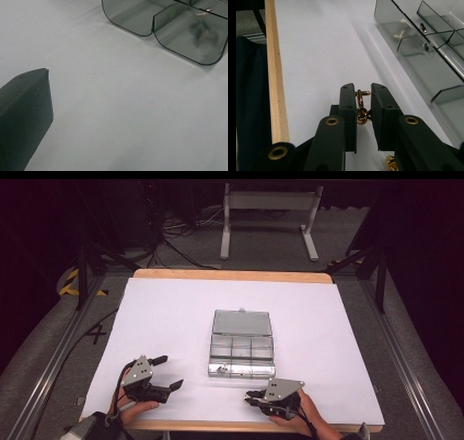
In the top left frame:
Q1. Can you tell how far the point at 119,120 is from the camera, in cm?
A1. approx. 15 cm

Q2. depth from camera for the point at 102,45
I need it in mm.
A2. approx. 206 mm

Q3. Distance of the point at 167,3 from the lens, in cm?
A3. approx. 17 cm

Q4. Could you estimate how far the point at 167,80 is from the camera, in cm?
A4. approx. 17 cm

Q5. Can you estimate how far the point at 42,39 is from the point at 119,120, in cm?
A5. approx. 11 cm

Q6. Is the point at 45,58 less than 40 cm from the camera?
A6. yes

